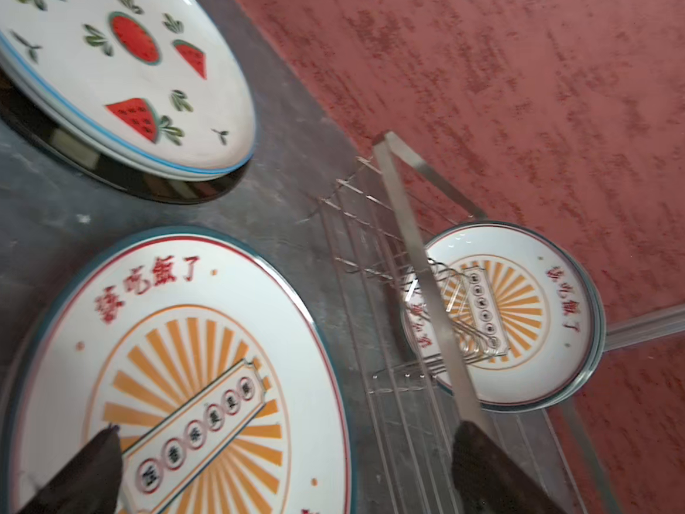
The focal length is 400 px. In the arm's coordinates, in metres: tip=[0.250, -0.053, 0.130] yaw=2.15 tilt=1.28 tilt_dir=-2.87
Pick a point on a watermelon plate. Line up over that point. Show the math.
Watermelon plate: at (105, 31)
Where the gripper would land: (61, 503)
Gap right in the image: about -0.066 m (as if seen from straight overhead; perspective puts the point's pixel right of the landing spot)
Gap up in the image: about 0.233 m
Image right, in the arm's axes = (cos(yaw), sin(yaw)) = (cos(2.15), sin(2.15)) = (-0.547, 0.837)
Image up, in the arm's axes = (-sin(yaw), cos(yaw)) = (-0.837, -0.547)
Move = gap right * image right + gap up * image up = -0.066 * (-0.547, 0.837) + 0.233 * (-0.837, -0.547) = (-0.159, -0.183) m
New position = tip + move = (0.250, -0.053) + (-0.159, -0.183) = (0.091, -0.236) m
Length of the move = sqrt((-0.159)^2 + (-0.183)^2) = 0.242 m
Lined up already (within 0.02 m)? 0.242 >= 0.02, so no
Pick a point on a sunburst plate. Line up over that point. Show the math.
Sunburst plate: at (193, 394)
Where the gripper would land: (61, 503)
Gap right in the image: about 0.044 m
Gap up in the image: about 0.045 m
Image right, in the arm's axes = (cos(yaw), sin(yaw)) = (cos(2.15), sin(2.15)) = (-0.547, 0.837)
Image up, in the arm's axes = (-sin(yaw), cos(yaw)) = (-0.837, -0.547)
Move = gap right * image right + gap up * image up = 0.044 * (-0.547, 0.837) + 0.045 * (-0.837, -0.547) = (-0.062, 0.012) m
New position = tip + move = (0.250, -0.053) + (-0.062, 0.012) = (0.188, -0.041) m
Length of the move = sqrt((-0.062)^2 + 0.012^2) = 0.063 m
Lined up already (within 0.02 m)? 0.063 >= 0.02, so no
